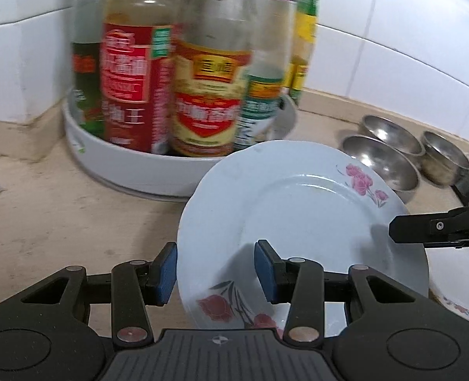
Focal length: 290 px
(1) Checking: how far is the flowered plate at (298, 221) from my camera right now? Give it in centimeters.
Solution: 18.1 cm
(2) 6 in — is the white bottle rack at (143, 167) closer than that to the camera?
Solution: Nope
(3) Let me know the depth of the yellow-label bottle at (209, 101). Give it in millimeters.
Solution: 226 mm
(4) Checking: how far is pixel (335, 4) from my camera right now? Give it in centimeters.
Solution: 40.8 cm
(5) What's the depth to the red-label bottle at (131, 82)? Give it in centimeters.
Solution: 20.5 cm
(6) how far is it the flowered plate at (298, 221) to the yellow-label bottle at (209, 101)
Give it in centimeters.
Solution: 11.9 cm
